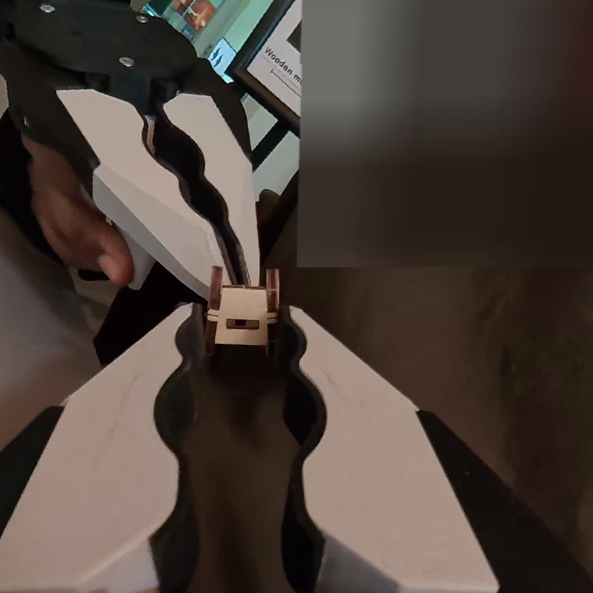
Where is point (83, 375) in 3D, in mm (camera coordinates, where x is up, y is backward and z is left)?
(-42, -230, 107)

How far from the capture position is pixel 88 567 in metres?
0.06

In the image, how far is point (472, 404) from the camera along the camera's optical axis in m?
0.20

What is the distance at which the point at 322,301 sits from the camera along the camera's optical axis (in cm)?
26.0

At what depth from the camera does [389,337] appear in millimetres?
231

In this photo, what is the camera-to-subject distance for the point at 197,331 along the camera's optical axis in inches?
4.77

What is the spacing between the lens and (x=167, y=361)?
0.10 meters

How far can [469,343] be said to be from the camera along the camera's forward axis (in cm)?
21.3

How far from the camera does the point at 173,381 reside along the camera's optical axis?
0.10 m

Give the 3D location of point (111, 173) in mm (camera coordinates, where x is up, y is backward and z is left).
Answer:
(37, -159, 61)

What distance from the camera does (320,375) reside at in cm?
10.3

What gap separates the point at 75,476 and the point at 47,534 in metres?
0.01

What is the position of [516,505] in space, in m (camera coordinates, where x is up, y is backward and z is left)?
(-0.033, -0.075, -0.033)
